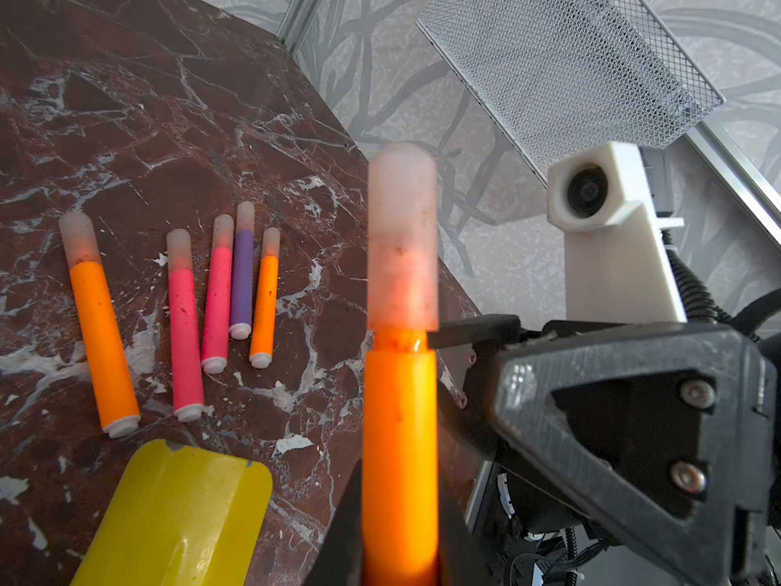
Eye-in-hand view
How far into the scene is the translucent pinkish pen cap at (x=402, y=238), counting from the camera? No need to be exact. Around 7 centimeters.
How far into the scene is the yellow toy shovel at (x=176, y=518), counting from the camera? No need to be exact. Around 17 centimeters.
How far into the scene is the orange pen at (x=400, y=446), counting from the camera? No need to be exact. Around 6 centimeters.
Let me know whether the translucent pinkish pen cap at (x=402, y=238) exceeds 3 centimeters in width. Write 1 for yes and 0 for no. 0
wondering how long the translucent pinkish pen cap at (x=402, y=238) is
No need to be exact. Around 4 centimeters.
